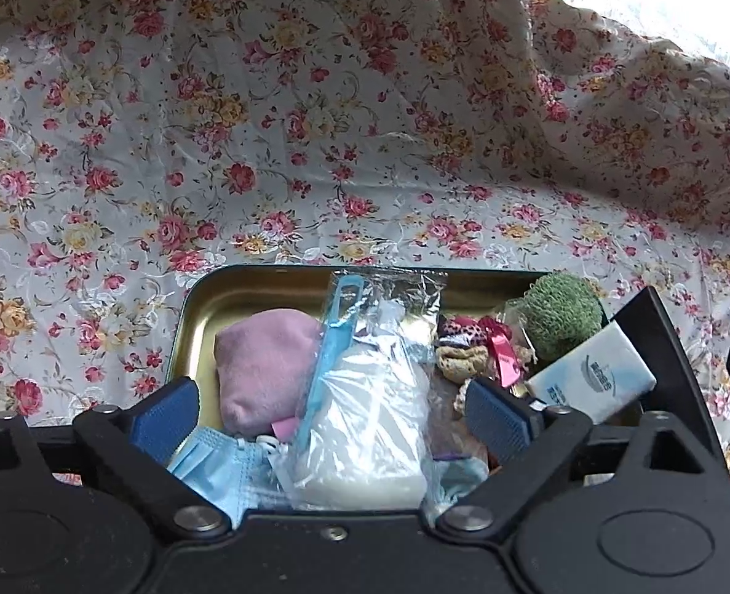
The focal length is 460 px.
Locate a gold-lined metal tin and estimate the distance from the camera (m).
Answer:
(233,288), 0.317 m

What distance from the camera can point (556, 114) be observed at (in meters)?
0.42

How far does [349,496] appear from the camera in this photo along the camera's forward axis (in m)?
0.17

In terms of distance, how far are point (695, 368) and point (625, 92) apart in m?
0.30

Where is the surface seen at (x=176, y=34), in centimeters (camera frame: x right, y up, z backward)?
(-16.3, 23.0, -33.0)

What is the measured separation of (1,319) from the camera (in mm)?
244

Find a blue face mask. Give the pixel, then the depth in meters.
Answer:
(221, 466), 0.211 meters

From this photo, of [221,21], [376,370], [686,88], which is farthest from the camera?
[686,88]

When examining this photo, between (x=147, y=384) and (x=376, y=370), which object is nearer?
(x=376, y=370)

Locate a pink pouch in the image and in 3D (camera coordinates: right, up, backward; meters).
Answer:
[264,367], at (-0.054, -0.038, -0.240)

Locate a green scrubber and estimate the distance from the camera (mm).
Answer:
(562, 315), 288 mm

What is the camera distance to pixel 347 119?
40.1 cm

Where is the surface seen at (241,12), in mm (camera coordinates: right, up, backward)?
(-105, 247, -334)

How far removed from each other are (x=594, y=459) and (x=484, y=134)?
0.42 metres

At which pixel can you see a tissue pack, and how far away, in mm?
(593, 380), 260 mm

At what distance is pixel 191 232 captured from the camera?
36.6 centimetres

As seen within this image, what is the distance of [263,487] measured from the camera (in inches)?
8.25

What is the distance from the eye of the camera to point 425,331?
262mm

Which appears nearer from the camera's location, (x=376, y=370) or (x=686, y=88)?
(x=376, y=370)

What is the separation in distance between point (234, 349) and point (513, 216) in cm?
29.7

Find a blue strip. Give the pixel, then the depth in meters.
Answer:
(328, 354), 0.231 meters

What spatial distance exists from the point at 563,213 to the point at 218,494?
0.40m

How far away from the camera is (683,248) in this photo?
422 millimetres
